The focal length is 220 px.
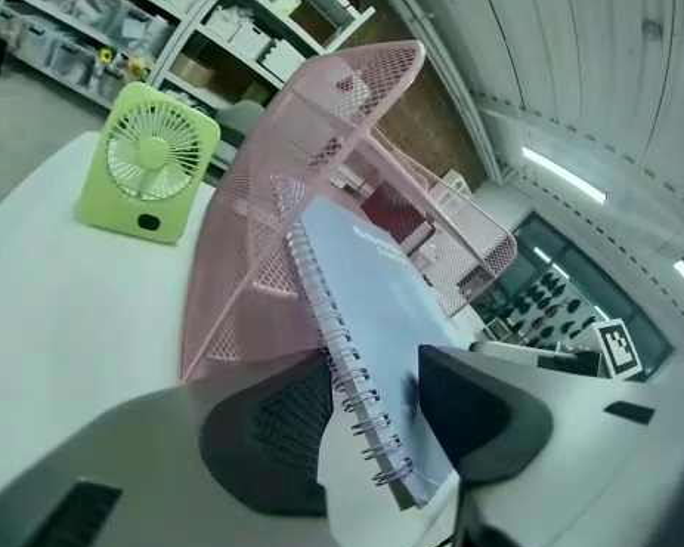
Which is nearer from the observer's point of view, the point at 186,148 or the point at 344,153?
the point at 344,153

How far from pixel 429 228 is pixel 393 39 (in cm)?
283.1

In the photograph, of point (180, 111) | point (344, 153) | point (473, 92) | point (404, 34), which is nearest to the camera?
point (344, 153)

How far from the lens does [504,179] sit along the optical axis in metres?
3.235

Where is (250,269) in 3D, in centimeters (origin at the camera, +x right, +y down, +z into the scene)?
(-4.3, -0.1, 10.4)

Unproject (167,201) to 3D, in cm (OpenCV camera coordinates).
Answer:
(-21.7, -7.9, 23.6)

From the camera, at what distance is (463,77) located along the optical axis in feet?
6.937

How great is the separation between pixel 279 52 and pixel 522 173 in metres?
4.214

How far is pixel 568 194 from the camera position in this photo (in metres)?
2.250

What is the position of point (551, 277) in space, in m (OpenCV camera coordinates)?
(3.518, 0.195, 2.862)

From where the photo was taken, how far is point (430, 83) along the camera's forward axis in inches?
82.54

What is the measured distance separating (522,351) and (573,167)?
11.232 ft

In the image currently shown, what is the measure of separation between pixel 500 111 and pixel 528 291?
2964 millimetres

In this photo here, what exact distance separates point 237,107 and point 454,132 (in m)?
3.025

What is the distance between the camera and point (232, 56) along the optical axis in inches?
55.46

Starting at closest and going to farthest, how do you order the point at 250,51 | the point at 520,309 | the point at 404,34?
the point at 250,51 < the point at 404,34 < the point at 520,309

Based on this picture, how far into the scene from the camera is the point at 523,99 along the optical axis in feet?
5.221

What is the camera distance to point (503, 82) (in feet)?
5.274

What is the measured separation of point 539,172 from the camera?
249.8cm

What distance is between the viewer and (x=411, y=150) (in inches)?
109.78

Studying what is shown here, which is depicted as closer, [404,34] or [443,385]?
[443,385]

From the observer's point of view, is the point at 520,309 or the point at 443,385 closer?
the point at 443,385

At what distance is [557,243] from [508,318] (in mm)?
1614
